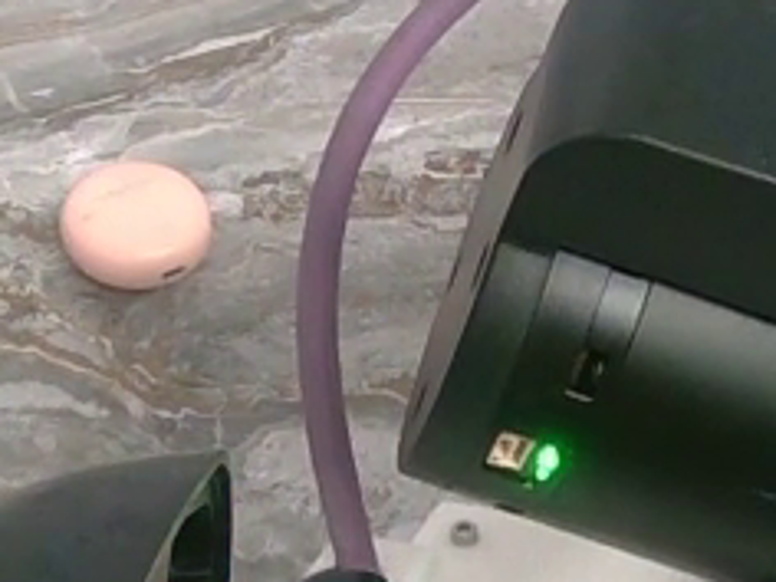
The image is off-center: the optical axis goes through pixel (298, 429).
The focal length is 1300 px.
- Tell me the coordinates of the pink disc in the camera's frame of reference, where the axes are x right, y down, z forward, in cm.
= (-5.0, -6.5, 41.7)
